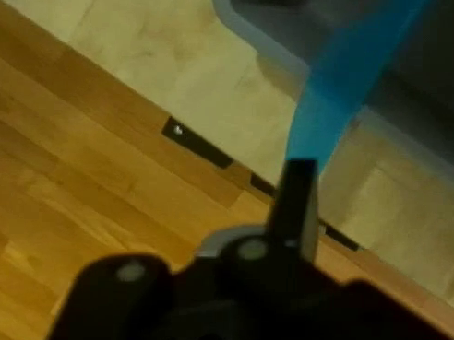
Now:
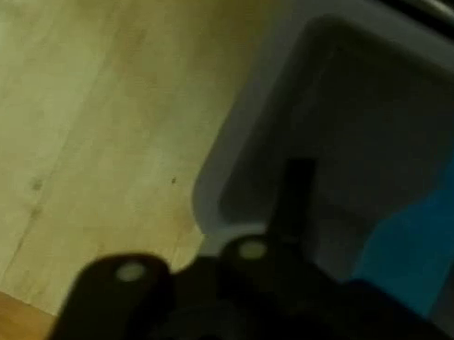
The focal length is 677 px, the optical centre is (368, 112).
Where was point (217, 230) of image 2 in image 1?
[225, 12]
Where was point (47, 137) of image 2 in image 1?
out of view
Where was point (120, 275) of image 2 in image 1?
on the gripper
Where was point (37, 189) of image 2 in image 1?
out of view
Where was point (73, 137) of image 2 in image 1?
out of view
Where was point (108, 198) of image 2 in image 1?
out of view
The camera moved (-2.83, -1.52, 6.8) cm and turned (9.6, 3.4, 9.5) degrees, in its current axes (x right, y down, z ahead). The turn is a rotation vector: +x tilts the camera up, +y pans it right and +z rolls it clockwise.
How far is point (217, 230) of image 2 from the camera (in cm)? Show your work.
In image 1: (225, 12)
Lens distortion: small
Corrected for the turn = (225, 12) rotated by (-9.6, -3.4, -9.5) degrees = (178, 153)
Shift in y = 153 - 230 = -77 px
Pixels from centre = 153 - 112 = 41 px
Depth = (focal length · move down - pixels from centre · move ahead) / shift = (677 · (-1.52) - 41 · 6.8) / (-77) = (-1029.04 - 278.8) / (-77) = -1307.84 / (-77) = 17.0 cm
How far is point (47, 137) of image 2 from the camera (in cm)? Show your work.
In image 1: out of view, so can't triangulate
Depth by eye ≈ 21.0 cm
